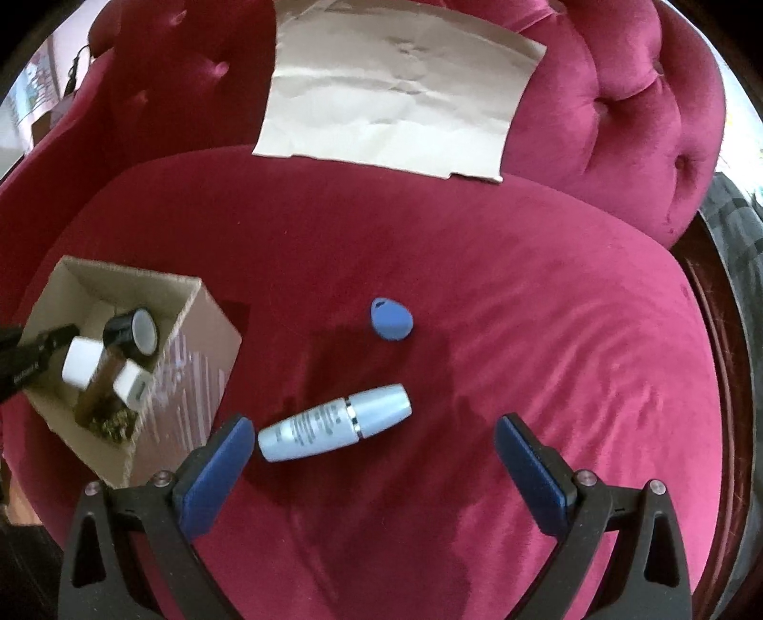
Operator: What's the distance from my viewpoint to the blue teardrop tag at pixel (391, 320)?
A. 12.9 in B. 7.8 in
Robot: B
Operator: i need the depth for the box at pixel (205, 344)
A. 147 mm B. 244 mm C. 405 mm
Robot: A
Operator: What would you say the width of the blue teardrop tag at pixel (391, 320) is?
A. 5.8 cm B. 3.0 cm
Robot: B
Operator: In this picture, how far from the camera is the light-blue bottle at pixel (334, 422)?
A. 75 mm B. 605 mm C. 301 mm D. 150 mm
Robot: D
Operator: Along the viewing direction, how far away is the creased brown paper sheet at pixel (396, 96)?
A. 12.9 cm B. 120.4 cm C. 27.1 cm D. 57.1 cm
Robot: C
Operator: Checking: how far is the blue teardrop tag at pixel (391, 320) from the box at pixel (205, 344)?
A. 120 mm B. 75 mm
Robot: A
